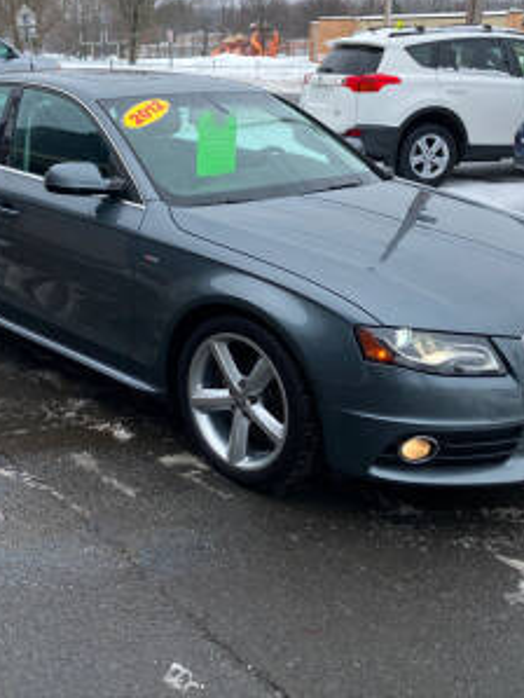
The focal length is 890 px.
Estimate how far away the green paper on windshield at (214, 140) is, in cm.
415.6
